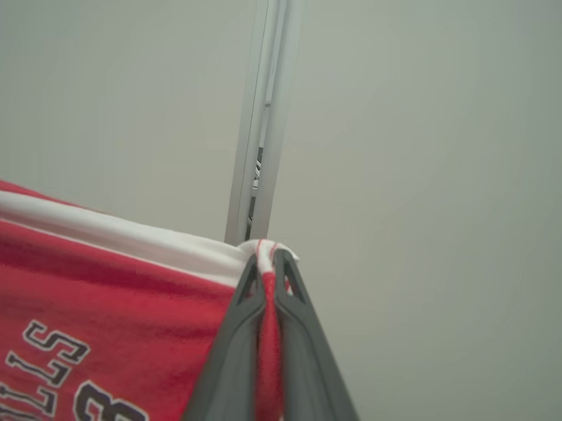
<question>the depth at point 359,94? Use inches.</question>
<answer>18.1</answer>
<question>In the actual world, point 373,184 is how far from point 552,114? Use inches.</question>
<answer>9.9</answer>
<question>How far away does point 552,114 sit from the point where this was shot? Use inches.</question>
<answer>16.0</answer>
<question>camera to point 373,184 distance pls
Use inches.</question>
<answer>18.5</answer>
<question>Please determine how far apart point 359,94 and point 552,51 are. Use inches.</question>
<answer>10.0</answer>
